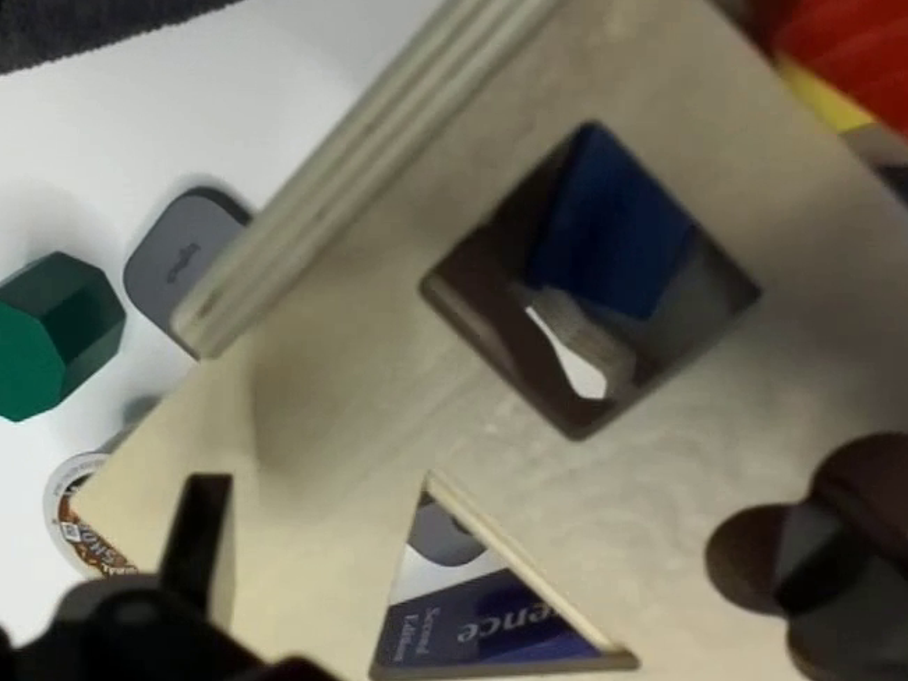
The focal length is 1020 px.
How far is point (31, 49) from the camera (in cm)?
27.8
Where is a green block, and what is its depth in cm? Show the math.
Position in the image: (38, 332)
Edges: (3, 282), (72, 391)
Apparent size = √((72 - 3)² + (391 - 282)²) = 129 px
True size ≈ 3.7 cm
Distance from the camera = focal length × true size / apparent size = 1020 × 3.7 / 129 = 29.3 cm
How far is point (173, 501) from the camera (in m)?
0.174
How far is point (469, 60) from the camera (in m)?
0.125
